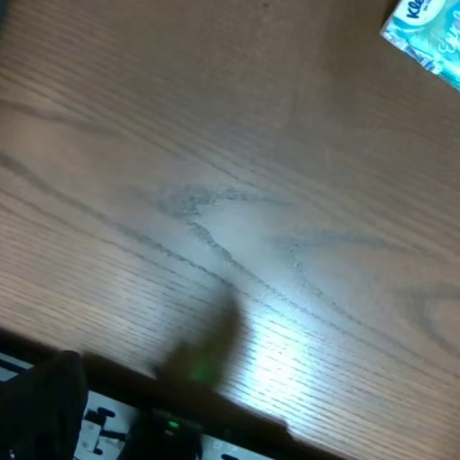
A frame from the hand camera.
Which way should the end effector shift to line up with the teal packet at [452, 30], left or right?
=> Right
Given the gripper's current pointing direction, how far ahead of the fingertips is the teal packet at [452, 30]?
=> 22.6 centimeters
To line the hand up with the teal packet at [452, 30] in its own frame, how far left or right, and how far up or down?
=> Right by 11.1 centimeters / up by 7.0 centimeters
